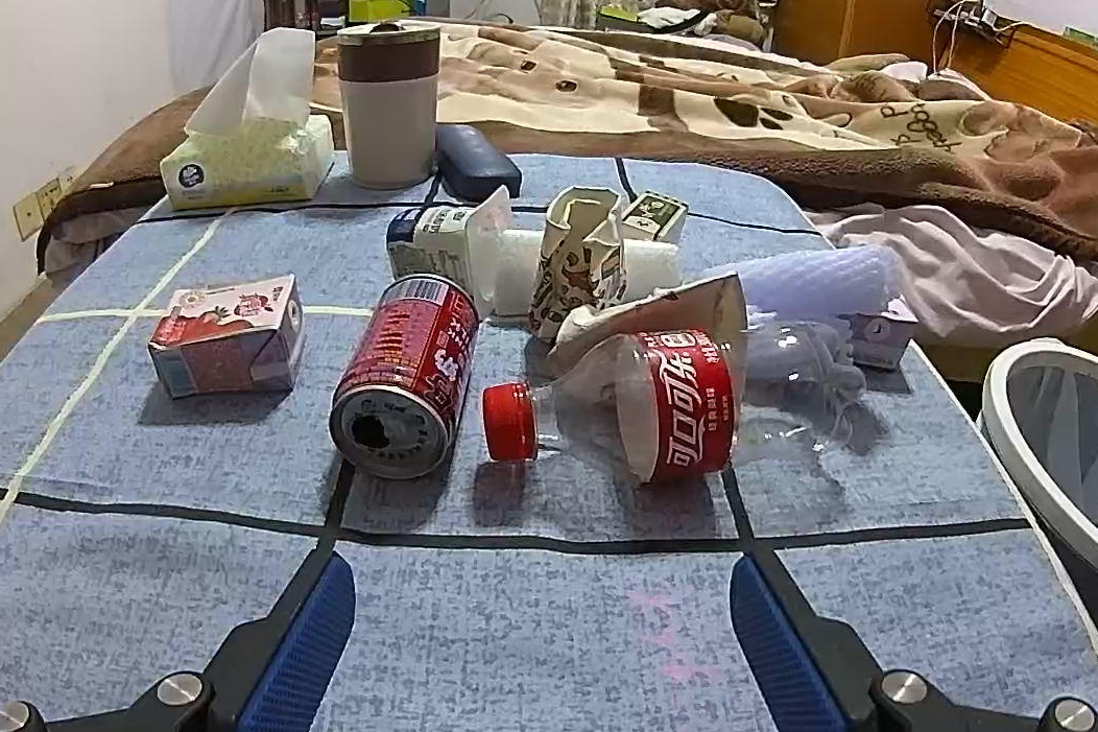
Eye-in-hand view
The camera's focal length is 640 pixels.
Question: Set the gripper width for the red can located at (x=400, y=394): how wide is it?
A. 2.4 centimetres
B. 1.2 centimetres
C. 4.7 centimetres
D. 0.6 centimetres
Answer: C

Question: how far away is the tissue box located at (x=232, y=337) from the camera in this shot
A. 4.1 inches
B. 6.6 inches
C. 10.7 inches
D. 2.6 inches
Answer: C

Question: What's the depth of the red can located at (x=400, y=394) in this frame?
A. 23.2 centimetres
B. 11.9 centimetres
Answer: A

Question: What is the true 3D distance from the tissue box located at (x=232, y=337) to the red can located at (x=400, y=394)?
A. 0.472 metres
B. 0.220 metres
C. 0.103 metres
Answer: C

